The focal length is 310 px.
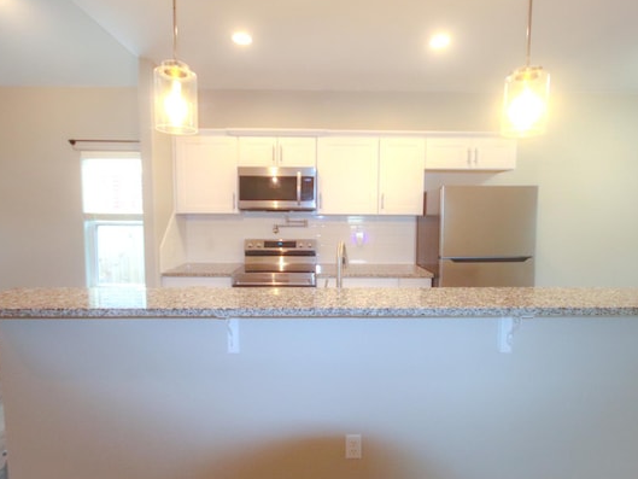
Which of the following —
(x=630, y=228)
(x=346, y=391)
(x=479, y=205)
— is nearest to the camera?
(x=346, y=391)

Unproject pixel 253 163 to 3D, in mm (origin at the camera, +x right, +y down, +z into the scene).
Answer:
(-604, -711, 2981)

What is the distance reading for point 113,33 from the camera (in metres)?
2.33

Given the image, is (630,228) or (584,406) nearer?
(584,406)

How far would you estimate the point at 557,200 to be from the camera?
3188 mm

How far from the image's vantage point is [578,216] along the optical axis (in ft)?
10.5

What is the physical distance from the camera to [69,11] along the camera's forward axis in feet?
8.09

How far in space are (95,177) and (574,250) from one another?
5.07m

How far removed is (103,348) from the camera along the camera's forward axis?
1278 millimetres

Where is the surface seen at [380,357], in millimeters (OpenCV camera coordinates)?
(252, 479, 1253)

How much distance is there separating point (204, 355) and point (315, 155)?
2.15m

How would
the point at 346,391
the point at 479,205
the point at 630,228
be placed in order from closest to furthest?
1. the point at 346,391
2. the point at 479,205
3. the point at 630,228

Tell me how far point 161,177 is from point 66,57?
4.63 feet

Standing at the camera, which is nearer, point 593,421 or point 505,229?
point 593,421

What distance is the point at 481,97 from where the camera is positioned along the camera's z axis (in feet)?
10.3

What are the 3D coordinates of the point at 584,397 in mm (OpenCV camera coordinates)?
(1114, 662, 1262)

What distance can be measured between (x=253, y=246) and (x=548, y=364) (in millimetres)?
2620

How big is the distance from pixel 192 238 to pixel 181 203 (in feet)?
1.50

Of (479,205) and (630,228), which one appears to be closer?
(479,205)

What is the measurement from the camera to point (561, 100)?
124 inches

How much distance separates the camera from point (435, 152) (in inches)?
116

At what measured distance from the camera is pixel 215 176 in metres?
3.00

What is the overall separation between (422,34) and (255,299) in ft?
7.23
